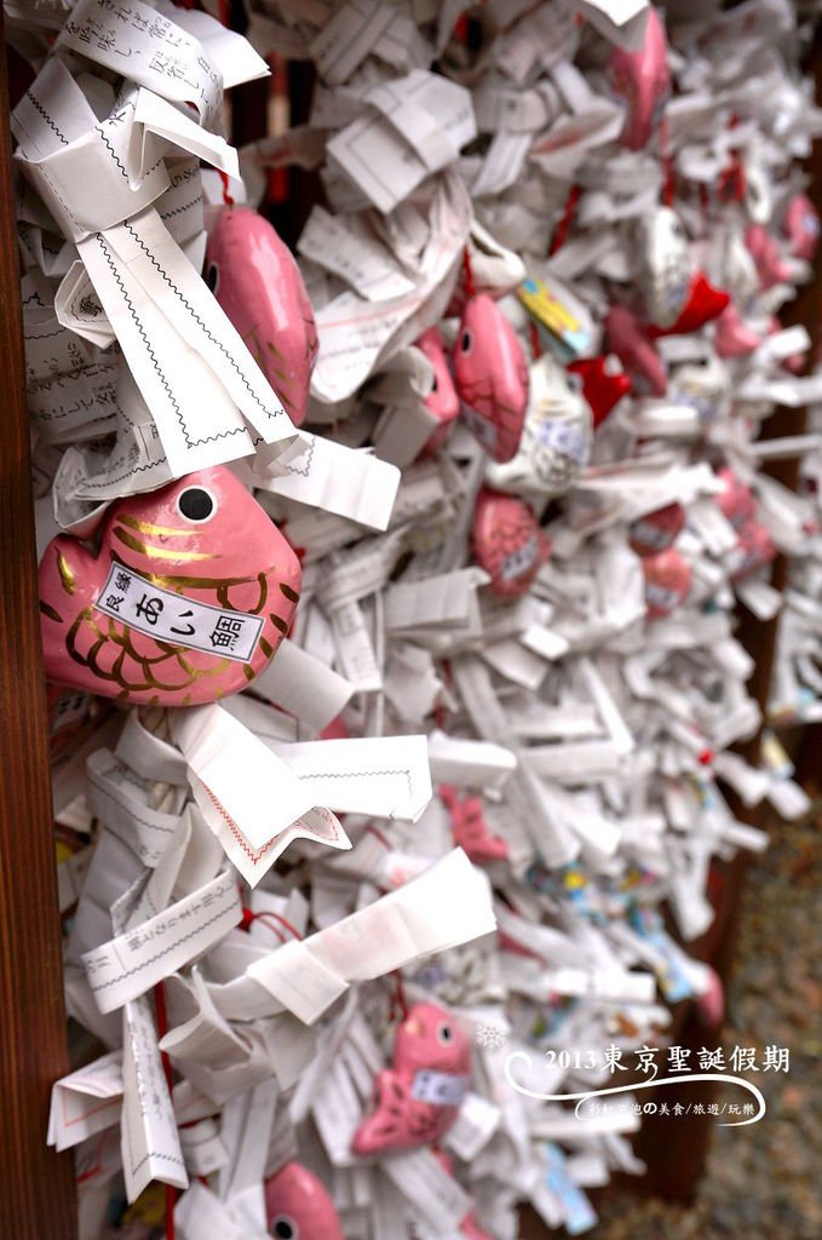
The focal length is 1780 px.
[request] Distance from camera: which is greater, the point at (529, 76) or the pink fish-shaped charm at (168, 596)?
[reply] The point at (529, 76)
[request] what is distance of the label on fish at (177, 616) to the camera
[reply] 43cm
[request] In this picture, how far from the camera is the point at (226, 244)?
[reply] 45cm
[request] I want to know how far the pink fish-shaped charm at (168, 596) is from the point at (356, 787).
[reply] 7cm
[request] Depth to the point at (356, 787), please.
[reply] 44cm
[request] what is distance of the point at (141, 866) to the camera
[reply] 48cm
